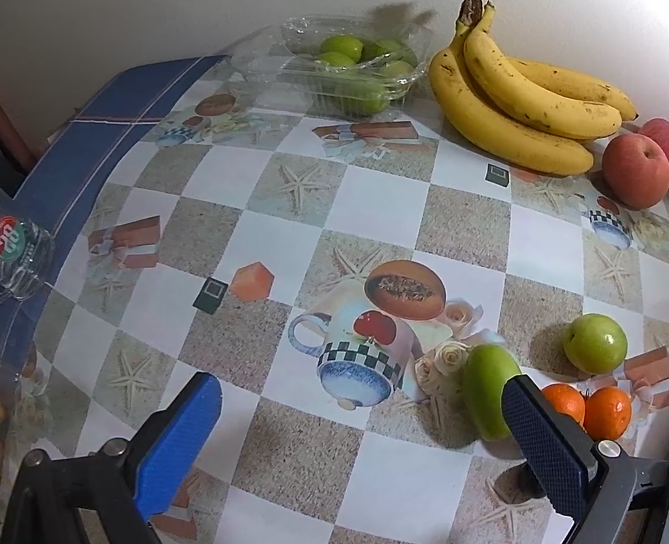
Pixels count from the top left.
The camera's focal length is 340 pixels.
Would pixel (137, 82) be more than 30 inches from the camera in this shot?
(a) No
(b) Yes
(a)
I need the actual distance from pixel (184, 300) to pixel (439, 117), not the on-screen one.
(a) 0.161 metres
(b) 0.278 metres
(b)
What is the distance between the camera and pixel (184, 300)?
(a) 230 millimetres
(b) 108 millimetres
(a)
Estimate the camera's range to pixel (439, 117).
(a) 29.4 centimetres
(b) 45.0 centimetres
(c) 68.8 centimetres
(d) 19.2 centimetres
(a)
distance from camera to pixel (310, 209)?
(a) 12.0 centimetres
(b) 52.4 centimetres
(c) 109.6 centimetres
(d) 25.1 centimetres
(d)
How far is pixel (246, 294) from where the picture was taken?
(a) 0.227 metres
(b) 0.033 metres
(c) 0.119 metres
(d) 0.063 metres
(a)
